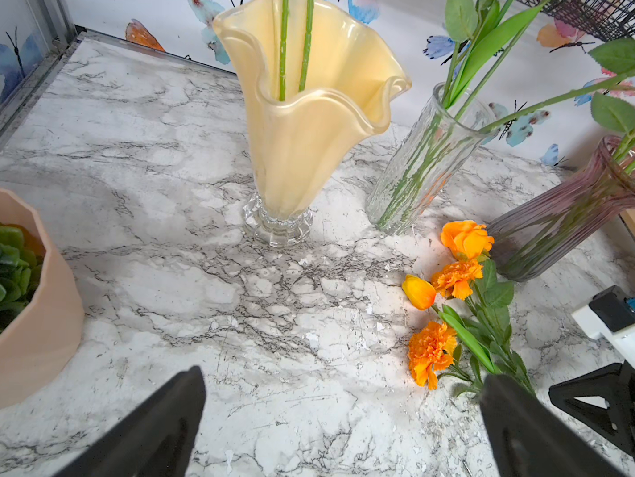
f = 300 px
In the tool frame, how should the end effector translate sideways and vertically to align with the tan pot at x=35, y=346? left by 201 mm, down by 71 mm
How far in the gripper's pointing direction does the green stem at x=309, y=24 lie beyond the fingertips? 225 mm
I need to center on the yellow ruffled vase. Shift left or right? left
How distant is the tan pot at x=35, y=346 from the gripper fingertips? 226 mm
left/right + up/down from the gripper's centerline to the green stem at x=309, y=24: left by 27 mm, up by 109 mm
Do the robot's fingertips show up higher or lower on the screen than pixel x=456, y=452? higher
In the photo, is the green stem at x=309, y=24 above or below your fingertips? above
